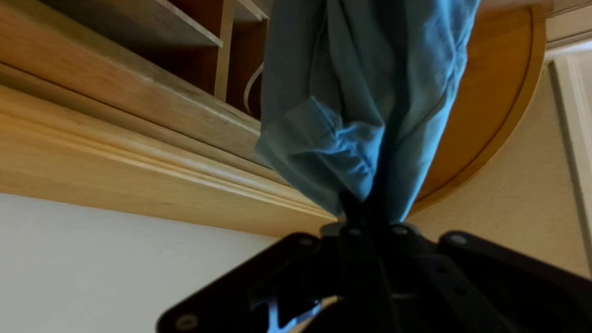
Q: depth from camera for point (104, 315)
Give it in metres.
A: 0.457 m.
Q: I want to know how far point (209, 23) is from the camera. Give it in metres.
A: 0.412 m.
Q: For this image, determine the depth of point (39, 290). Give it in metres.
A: 0.405 m.
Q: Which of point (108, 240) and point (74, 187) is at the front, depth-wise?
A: Point (74, 187).
